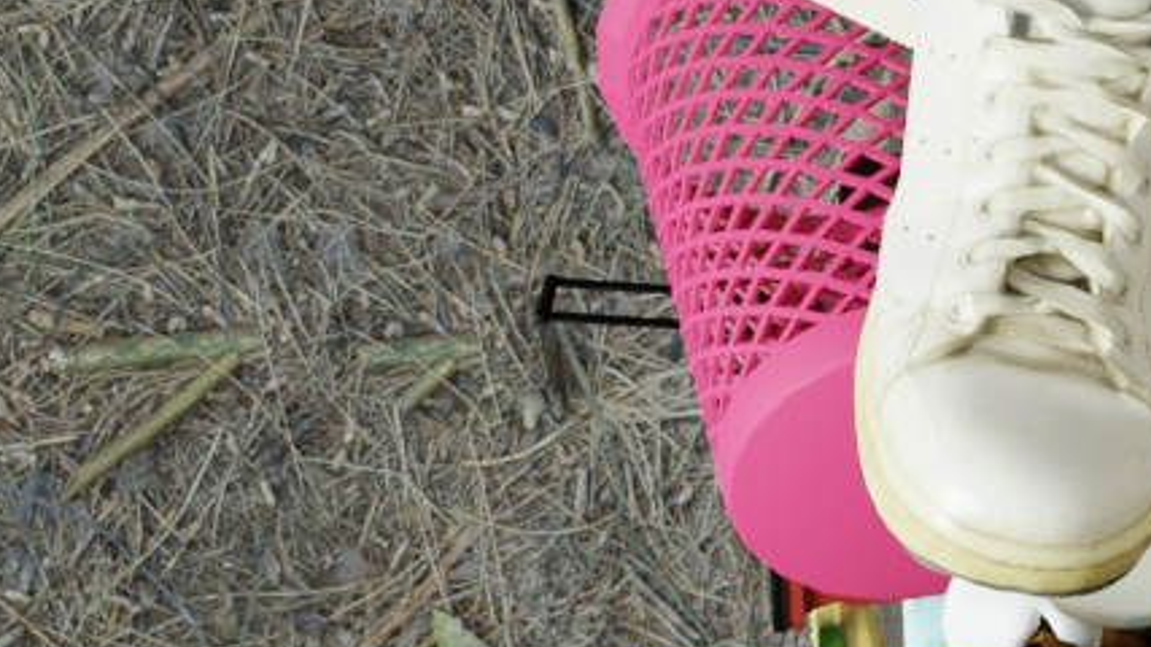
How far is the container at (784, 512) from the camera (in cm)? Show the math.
Edges: (543, 278), (934, 592)
Actual size ≈ 20.5 cm
Apparent size = √((934 − 543)² + (592 − 278)²) = 501 px
Focal length ≈ 2470 px
Depth = focal length × actual size ÷ apparent size = 2470 × 20.5 ÷ 501 = 101.1 cm
